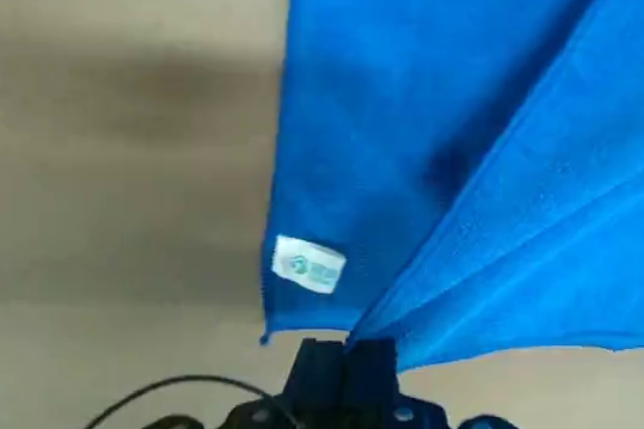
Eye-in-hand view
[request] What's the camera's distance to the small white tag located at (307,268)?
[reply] Roughly 22.5 centimeters.
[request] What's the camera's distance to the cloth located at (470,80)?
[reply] Roughly 20.3 centimeters.
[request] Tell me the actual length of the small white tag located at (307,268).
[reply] Roughly 3.5 centimeters.
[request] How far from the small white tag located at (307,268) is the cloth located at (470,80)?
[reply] ~11.5 centimeters
